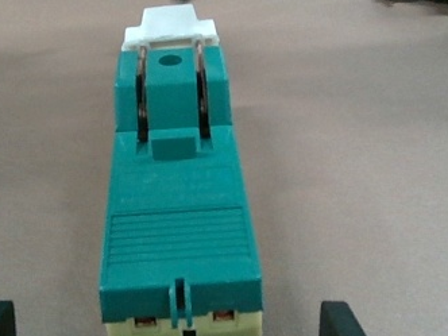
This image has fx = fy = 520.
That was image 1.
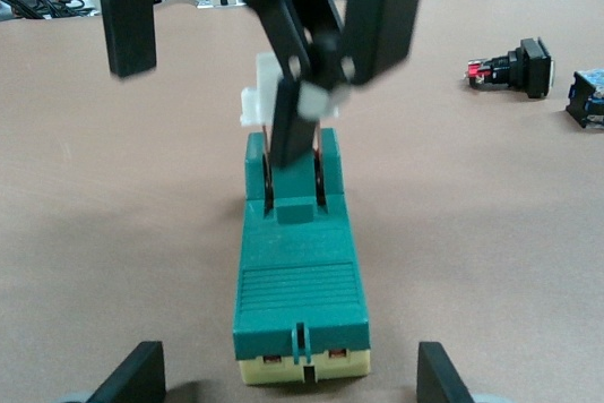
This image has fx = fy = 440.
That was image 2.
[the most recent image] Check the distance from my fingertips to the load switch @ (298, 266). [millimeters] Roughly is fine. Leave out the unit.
41

